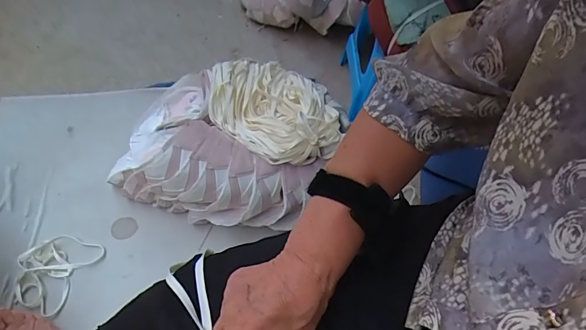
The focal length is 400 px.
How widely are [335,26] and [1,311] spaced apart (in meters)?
0.96

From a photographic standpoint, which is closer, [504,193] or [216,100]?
[504,193]

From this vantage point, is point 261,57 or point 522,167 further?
point 261,57

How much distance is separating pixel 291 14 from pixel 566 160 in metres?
1.00

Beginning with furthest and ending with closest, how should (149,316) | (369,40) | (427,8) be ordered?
1. (369,40)
2. (427,8)
3. (149,316)

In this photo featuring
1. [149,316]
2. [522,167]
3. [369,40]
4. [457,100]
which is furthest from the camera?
[369,40]

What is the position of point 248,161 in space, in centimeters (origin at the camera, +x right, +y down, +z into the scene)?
(-7.9, -0.6, 70.9)

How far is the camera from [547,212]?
8.90 inches

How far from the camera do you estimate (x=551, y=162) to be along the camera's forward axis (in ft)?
0.74

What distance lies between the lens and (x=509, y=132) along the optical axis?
0.25m

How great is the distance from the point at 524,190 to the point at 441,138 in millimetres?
96

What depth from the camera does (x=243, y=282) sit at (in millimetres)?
326

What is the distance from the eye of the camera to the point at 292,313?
303 mm

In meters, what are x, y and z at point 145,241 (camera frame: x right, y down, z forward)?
(-0.286, 0.148, 0.770)

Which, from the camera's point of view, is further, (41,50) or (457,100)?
(41,50)

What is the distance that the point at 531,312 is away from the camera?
0.690ft

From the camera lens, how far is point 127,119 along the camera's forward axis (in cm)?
95.7

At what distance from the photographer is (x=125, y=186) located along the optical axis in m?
0.78

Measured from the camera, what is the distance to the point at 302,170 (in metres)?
0.70

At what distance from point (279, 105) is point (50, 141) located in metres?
0.55

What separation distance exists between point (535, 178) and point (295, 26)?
101.9 cm

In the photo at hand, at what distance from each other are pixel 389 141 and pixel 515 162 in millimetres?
100

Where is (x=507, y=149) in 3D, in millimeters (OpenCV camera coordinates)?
(136, -10, 251)
